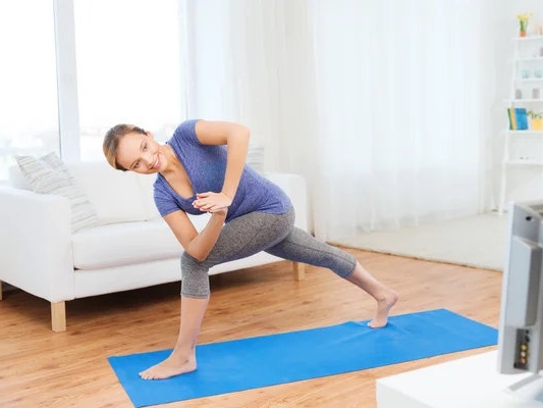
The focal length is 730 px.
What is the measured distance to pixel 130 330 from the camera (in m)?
3.20

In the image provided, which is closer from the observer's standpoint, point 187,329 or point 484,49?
point 187,329

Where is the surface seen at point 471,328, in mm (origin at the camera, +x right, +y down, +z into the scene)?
(835, 522, 3072)

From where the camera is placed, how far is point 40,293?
3.27m

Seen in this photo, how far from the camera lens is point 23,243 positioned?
336 centimetres

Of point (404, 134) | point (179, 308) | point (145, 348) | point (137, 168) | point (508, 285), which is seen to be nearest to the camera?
point (508, 285)

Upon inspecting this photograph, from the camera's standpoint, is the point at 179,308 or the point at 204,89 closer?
the point at 179,308

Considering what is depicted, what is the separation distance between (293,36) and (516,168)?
109 inches

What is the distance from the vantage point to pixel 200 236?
2.48m

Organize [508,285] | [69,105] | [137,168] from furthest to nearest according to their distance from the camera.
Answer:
[69,105] > [137,168] > [508,285]

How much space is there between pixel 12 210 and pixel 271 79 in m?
2.17

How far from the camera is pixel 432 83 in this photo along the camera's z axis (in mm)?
6049

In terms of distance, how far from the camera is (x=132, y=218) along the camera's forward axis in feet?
12.6

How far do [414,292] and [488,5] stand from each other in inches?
144

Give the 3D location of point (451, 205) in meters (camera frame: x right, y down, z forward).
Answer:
(1.53, 0.01, 6.23)

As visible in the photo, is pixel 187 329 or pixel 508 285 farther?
pixel 187 329

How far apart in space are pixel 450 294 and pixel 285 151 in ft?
6.02

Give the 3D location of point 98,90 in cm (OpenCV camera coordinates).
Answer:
(-104, -68, 442)

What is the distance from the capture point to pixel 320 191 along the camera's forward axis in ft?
17.1

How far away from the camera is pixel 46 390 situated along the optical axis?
2498 millimetres

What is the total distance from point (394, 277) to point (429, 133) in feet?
7.48

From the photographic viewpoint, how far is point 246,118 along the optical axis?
15.9ft

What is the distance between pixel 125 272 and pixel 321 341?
1.01 m
